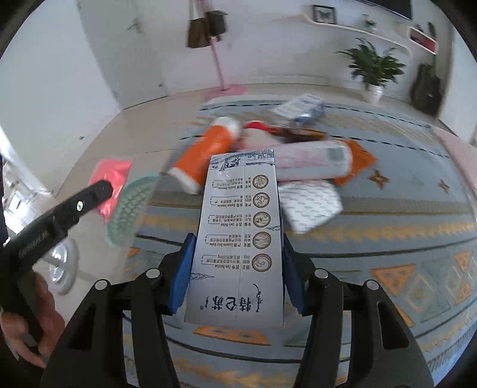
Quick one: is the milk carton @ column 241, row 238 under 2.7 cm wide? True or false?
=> false
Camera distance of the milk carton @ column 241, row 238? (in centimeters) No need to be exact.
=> The distance from the camera to the milk carton @ column 241, row 238 is 11 cm.
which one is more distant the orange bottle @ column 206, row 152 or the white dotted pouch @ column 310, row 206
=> Depth comparison of the orange bottle @ column 206, row 152 and the white dotted pouch @ column 310, row 206: the farther is the orange bottle.
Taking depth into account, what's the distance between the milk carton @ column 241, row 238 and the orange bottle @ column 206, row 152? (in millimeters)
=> The direct distance between the milk carton @ column 241, row 238 and the orange bottle @ column 206, row 152 works out to 172 mm.
